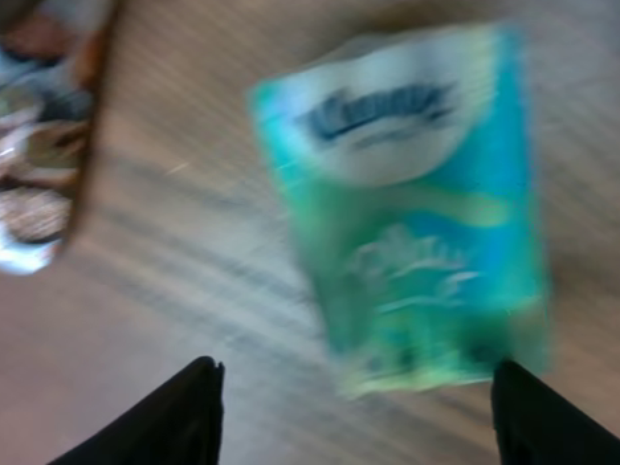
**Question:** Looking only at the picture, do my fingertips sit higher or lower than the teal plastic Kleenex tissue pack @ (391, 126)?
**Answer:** Lower.

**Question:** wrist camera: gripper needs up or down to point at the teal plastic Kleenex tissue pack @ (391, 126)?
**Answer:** Up.

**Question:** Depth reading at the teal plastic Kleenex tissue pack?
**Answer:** 8.3cm.

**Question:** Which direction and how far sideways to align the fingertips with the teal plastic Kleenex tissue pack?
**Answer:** Right by 0.4cm.

